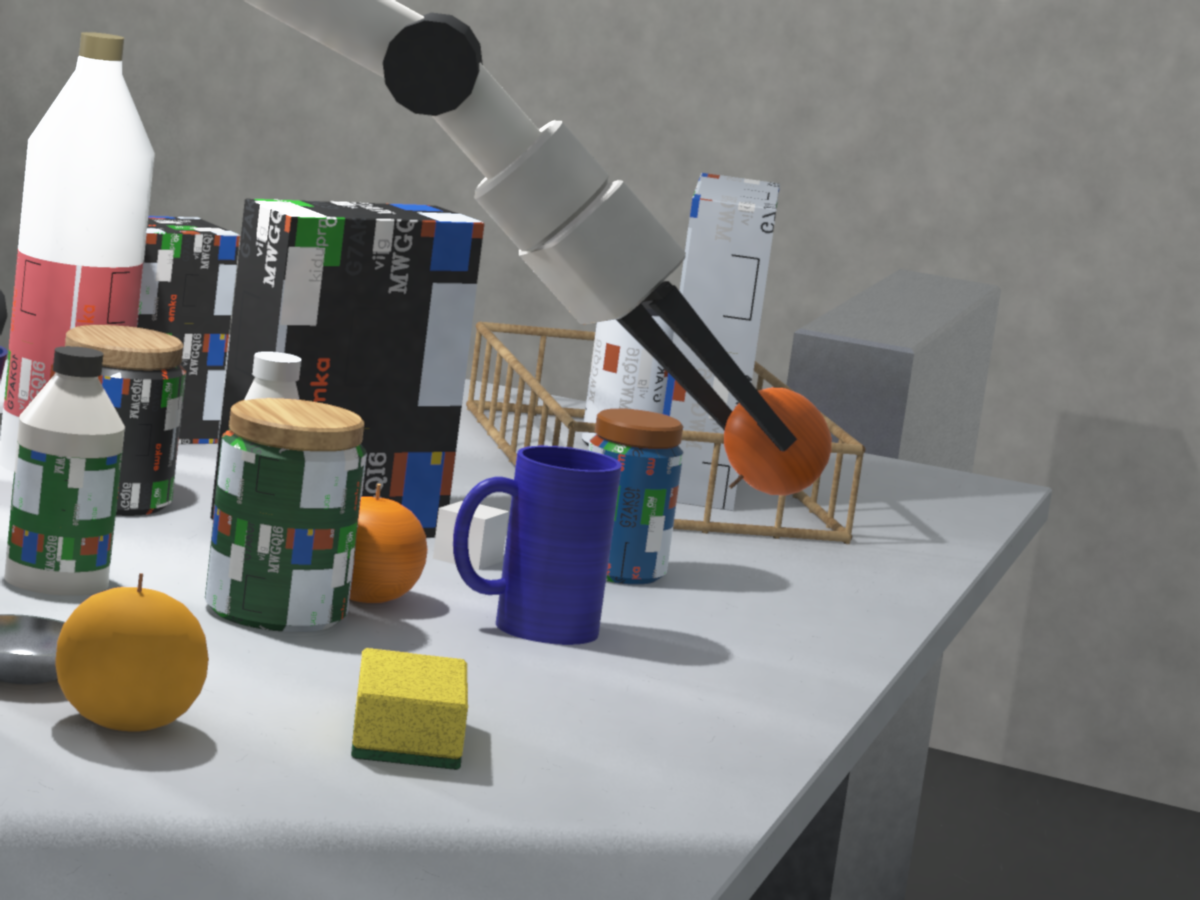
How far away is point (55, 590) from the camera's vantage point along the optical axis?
6.535ft

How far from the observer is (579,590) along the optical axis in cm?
202.9

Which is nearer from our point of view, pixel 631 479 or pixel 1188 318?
pixel 631 479

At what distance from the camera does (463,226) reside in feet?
7.252

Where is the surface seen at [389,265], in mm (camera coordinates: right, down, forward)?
(-142, -125, 2184)

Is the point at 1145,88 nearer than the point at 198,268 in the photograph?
No

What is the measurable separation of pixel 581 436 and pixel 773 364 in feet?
5.481

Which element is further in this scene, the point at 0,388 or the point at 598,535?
the point at 0,388

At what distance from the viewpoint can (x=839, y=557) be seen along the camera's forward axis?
7.755 ft

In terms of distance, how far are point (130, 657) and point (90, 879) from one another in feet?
0.683

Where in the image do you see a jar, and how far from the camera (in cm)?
(641, 490), 218.5 cm

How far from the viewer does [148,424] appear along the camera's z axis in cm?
219.3

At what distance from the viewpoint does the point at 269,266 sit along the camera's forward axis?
2.156 metres

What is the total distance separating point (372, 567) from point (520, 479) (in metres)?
0.109

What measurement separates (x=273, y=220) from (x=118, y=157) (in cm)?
15.4

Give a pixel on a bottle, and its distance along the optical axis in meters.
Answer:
[66, 482], 1.978 meters

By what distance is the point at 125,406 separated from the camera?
218.3cm

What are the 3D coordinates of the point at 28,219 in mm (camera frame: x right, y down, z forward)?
(-399, -161, 2258)

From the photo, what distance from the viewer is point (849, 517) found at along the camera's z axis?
7.887 ft
